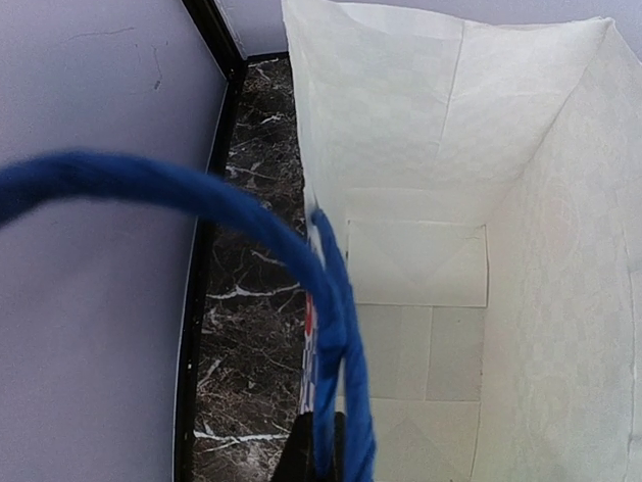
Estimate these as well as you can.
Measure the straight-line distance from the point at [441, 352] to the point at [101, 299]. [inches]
Roughly 13.1 inches.
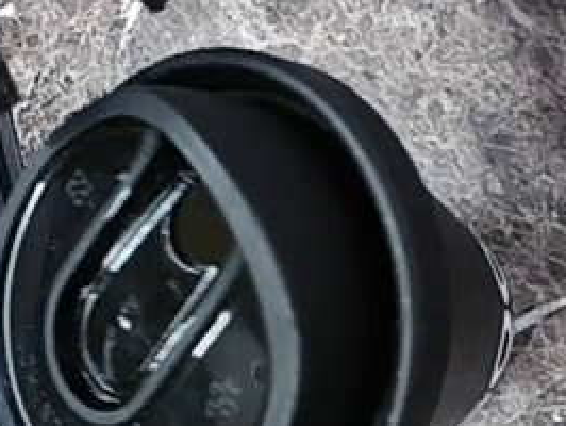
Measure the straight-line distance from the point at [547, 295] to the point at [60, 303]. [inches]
Roughly 5.3 inches.
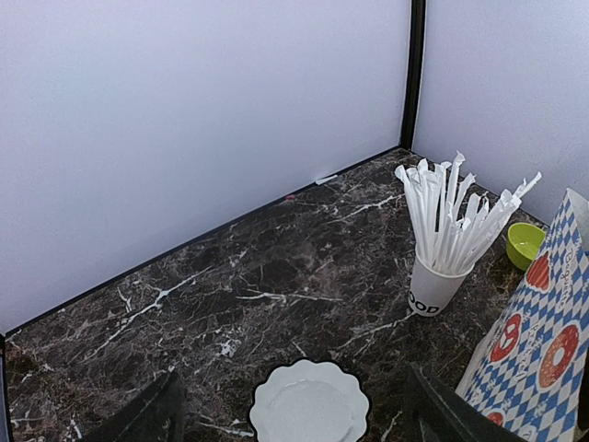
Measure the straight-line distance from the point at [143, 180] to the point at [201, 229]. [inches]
Roughly 6.7 inches.
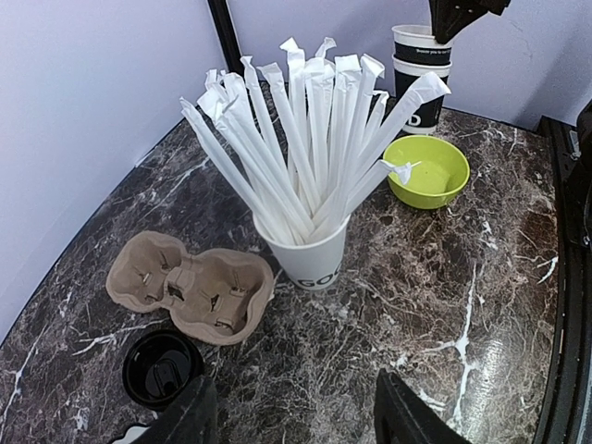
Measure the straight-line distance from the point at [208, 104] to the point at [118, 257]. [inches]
Roughly 10.9 inches.
